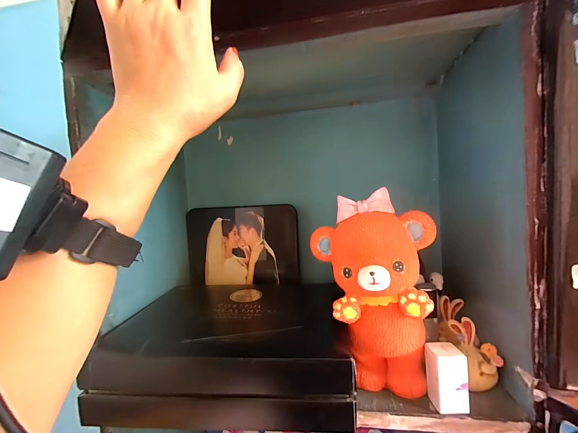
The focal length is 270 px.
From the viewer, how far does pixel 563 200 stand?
0.874ft

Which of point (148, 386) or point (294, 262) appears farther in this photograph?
point (294, 262)

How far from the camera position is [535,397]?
0.296 m

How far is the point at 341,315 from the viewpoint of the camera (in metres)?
0.332

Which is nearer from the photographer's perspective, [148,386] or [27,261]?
[27,261]

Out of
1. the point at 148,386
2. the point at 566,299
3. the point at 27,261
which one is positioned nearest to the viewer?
the point at 27,261

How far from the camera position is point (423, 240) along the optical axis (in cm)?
32.4

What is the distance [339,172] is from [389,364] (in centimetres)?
36.1

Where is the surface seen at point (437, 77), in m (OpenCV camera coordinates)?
(0.267, -0.250, 0.488)

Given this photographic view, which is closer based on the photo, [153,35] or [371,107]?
[153,35]

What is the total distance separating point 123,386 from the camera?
0.361 meters

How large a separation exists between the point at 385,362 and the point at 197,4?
0.442 m

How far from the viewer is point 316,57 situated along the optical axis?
1.589 feet

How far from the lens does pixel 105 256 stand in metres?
0.184

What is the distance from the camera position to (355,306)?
1.089ft

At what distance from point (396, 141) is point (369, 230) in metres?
0.296

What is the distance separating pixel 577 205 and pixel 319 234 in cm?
26.3

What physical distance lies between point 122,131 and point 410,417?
415mm

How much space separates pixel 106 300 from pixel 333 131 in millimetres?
490

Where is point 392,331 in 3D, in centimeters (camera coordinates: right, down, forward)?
(12.6, 14.0, 32.9)

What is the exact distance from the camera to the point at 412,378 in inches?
13.57

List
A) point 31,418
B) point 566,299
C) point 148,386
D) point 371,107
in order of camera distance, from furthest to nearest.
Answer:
point 371,107 → point 148,386 → point 566,299 → point 31,418

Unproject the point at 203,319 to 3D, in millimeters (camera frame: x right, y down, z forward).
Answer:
(-189, 228, 597)
